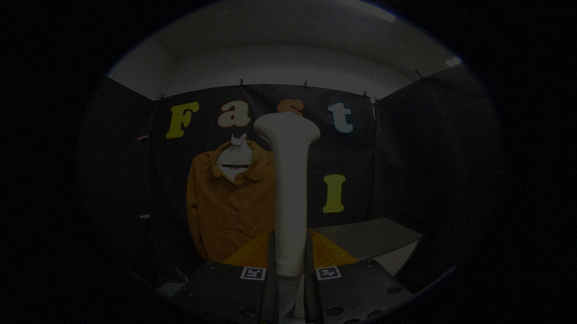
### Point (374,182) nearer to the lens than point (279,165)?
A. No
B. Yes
A. No

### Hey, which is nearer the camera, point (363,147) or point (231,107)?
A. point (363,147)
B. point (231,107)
B. point (231,107)

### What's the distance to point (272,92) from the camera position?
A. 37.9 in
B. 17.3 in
A. 37.9 in

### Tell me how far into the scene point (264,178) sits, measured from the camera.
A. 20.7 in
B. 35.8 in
A. 20.7 in

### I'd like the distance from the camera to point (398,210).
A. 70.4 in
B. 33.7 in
B. 33.7 in

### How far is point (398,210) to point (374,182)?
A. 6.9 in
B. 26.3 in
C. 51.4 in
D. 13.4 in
D. 13.4 in

